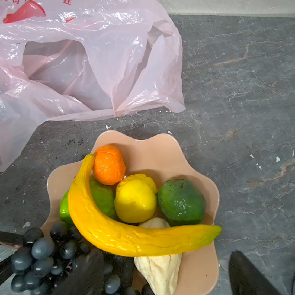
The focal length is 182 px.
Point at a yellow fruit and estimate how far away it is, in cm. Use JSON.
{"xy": [135, 198], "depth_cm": 24.7}
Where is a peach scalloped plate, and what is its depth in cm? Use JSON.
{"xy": [165, 152], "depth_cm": 29.4}
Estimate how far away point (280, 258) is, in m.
0.280
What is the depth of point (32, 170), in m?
0.337
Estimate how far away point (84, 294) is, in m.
0.073
